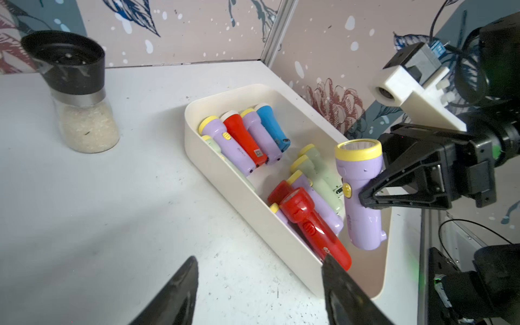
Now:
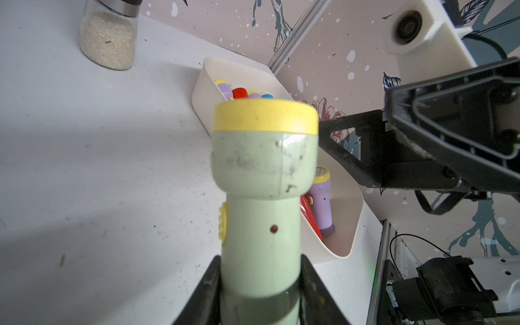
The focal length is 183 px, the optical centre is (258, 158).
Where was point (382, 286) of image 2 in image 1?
[430, 284]
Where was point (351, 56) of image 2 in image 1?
[350, 23]
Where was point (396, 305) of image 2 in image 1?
[449, 304]
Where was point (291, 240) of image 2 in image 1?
moved
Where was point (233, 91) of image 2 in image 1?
[225, 122]
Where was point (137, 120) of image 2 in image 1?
[136, 199]
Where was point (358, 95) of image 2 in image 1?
[366, 66]
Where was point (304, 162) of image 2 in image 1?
moved
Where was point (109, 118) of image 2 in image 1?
[109, 210]
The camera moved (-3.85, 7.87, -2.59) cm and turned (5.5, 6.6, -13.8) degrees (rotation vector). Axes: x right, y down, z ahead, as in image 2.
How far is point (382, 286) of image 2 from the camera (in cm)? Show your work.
In image 1: (430, 284)
Lens distortion: small, but non-square pixels can throw off triangulation
Estimated depth ≈ 38.3 cm
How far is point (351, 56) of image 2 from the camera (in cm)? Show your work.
In image 1: (350, 23)
Lens distortion: small, but non-square pixels can throw off triangulation
Estimated depth ≈ 64.0 cm
